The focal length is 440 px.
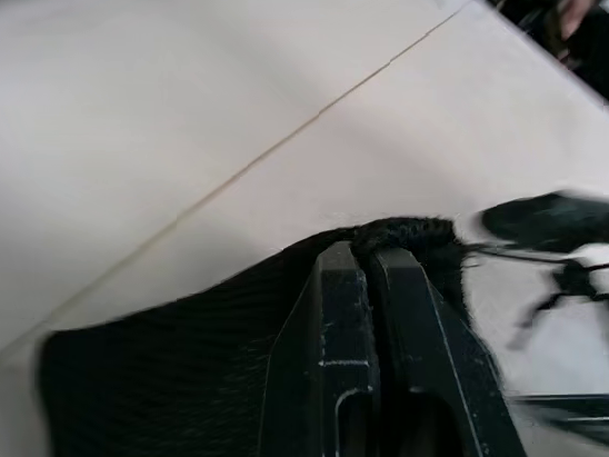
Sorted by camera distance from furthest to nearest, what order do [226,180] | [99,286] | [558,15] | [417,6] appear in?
[558,15] → [417,6] → [226,180] → [99,286]

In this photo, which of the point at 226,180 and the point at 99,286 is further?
the point at 226,180

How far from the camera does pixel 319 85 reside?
1.055ft

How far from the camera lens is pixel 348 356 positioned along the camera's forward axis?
0.194ft

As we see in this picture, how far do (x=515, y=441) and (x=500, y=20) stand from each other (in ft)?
2.113

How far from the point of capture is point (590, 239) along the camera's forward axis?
163 mm

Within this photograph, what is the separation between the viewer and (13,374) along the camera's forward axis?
0.496 ft

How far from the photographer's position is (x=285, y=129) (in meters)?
0.281

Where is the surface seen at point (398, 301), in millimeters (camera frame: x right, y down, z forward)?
(15, 11, 67)

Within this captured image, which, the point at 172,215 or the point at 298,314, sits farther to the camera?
the point at 172,215

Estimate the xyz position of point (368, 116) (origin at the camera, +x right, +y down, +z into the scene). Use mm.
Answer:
(48, -84, 324)

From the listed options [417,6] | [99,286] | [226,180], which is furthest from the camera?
[417,6]

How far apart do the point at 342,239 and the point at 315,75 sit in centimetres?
25.8

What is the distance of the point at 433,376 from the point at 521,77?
52.0 centimetres

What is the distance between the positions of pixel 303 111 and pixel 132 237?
0.150m

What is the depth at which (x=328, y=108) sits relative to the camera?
0.311m

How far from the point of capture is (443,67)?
419 mm

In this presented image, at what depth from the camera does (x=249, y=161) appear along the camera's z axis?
25.3cm

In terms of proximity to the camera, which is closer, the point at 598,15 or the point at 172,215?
the point at 172,215

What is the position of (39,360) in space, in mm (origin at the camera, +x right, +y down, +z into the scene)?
(-92, 46, 154)

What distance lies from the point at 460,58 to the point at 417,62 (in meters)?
0.075

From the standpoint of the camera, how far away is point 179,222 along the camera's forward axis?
0.213 meters

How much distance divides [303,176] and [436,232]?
0.528 ft
